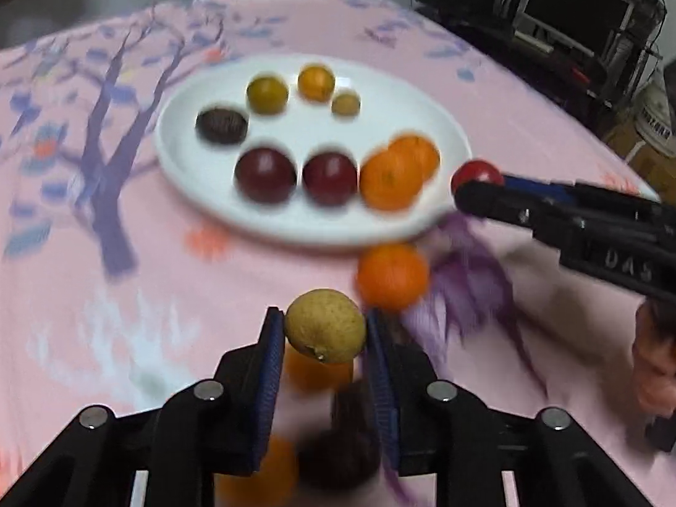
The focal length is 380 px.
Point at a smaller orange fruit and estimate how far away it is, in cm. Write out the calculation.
Position in the image: (392, 272)
Edge pixels: (355, 278), (429, 278)
Apparent span = 429 - 355 = 74 px
True span ≈ 4.3 cm
Distance = focal length * true span / apparent span = 380 * 4.3 / 74 = 22.1 cm
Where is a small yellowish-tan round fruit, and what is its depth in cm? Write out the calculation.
Position in the image: (323, 322)
Edge pixels: (325, 289), (325, 362)
Apparent span = 362 - 289 = 73 px
True span ≈ 2.3 cm
Distance = focal length * true span / apparent span = 380 * 2.3 / 73 = 12.0 cm
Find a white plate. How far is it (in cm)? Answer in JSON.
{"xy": [199, 169], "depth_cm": 27.4}
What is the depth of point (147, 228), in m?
0.237
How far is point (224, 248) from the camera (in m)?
0.235
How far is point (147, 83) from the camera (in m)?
0.362
